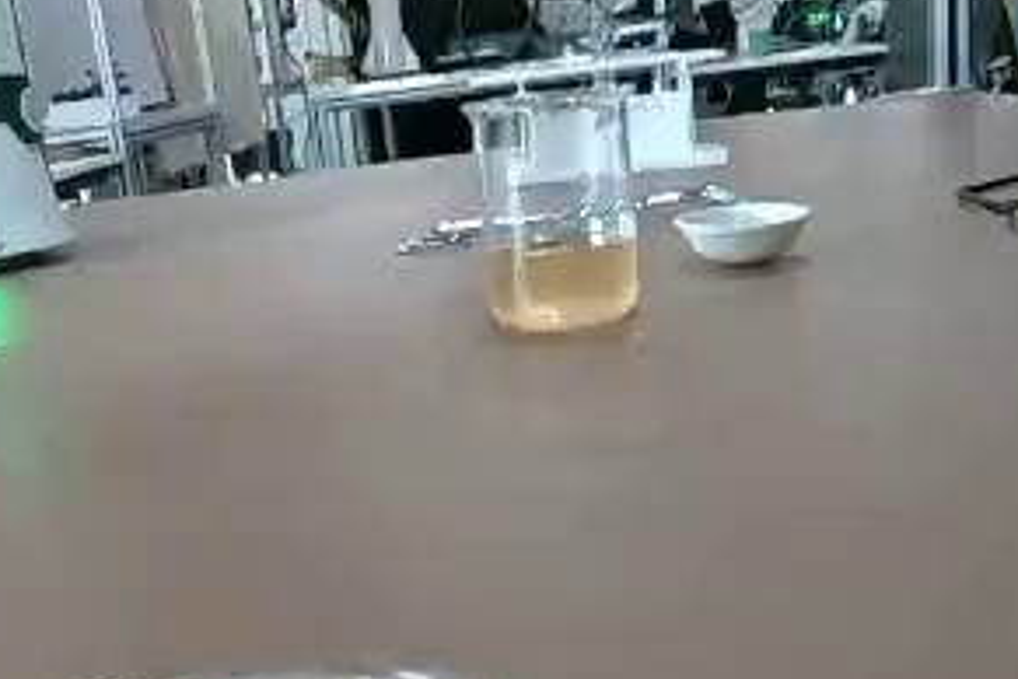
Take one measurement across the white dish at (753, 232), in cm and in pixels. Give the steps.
Actual span ≈ 5.8 cm
Edge pixels: (683, 234), (799, 234)
Span in the image = 799 - 683 = 116 px
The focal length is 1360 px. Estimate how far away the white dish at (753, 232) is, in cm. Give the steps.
Distance = focal length * actual span / span in the image = 1360 * 5.8 / 116 = 68.0 cm
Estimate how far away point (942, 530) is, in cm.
33.3
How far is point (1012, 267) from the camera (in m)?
0.627
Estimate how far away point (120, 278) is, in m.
0.991
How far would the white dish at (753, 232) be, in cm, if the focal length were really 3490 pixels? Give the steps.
Distance = focal length * actual span / span in the image = 3490 * 5.8 / 116 = 174.5 cm
